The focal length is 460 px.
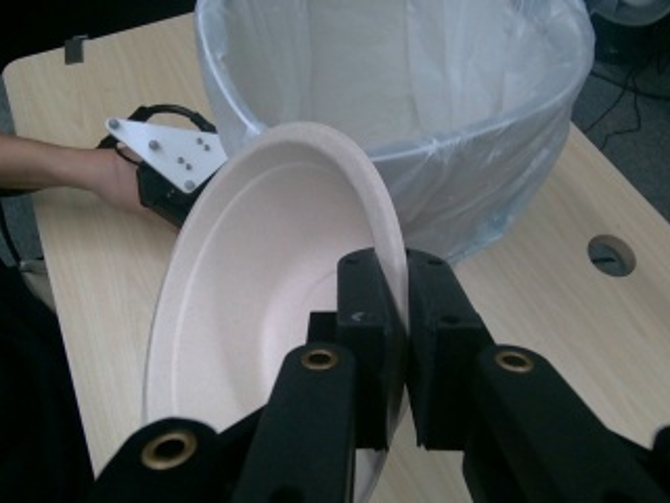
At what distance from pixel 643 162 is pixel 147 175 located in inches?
60.00

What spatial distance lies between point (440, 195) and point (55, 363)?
427 millimetres

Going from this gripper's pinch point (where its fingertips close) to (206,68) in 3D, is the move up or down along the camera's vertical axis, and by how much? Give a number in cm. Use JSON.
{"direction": "up", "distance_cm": 10.2}

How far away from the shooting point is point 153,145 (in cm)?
31.7

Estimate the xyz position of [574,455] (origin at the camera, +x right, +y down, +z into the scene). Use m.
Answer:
(0.027, 0.023, 0.051)

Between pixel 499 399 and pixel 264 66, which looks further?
pixel 264 66

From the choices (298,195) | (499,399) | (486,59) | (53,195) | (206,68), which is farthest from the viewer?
(53,195)

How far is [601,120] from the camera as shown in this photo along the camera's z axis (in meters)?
1.463

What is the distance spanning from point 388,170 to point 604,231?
1.217ft

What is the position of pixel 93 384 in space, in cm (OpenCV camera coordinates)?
(-20.8, 11.4, 39.3)

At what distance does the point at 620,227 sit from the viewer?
0.479 meters

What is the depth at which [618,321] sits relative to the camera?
428 millimetres

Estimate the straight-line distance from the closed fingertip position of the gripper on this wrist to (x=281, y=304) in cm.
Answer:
9.5

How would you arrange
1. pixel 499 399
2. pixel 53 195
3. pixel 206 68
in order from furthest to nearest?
pixel 53 195, pixel 206 68, pixel 499 399

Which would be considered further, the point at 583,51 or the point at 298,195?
the point at 583,51

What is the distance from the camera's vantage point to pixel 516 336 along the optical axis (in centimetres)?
42.0

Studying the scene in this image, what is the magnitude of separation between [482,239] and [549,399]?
283mm

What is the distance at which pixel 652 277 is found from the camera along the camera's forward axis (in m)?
0.451

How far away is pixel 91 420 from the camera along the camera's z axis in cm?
38.0

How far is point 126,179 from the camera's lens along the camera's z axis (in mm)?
394

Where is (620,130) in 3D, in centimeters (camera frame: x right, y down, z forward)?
(92.5, -39.0, 144.6)

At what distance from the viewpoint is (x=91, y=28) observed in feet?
3.994

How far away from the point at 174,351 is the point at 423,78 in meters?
0.287

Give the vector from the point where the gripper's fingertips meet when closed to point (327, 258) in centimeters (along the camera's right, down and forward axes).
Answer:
(-1.4, -0.4, 7.2)

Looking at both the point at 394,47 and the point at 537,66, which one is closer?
the point at 537,66

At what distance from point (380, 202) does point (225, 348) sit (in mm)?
128

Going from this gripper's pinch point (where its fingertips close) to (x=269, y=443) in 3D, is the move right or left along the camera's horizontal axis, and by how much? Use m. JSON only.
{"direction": "left", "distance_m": 0.019}
